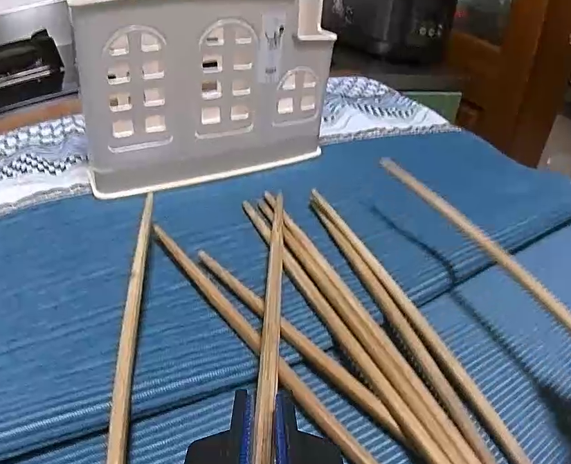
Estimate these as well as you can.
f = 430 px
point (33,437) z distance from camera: 14 cm
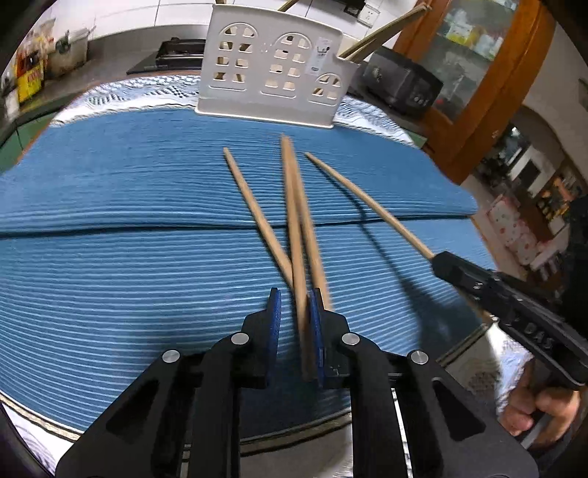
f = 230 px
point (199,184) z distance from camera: 16 cm
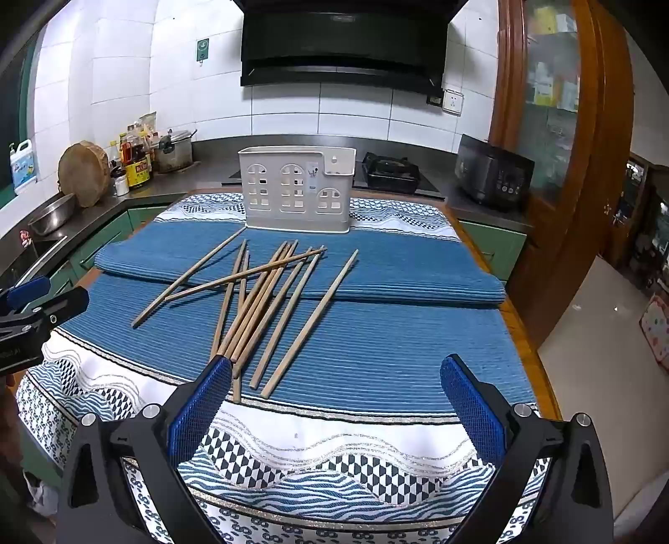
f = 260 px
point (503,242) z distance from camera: 75 cm
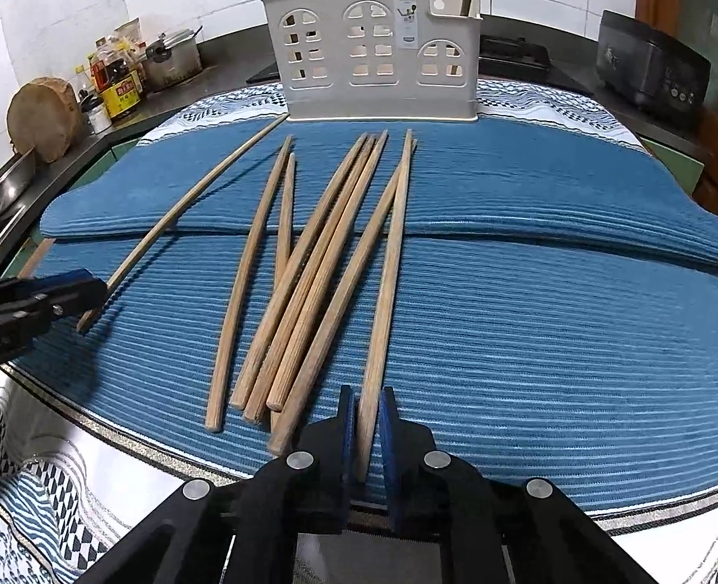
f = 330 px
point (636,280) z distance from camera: 15 cm
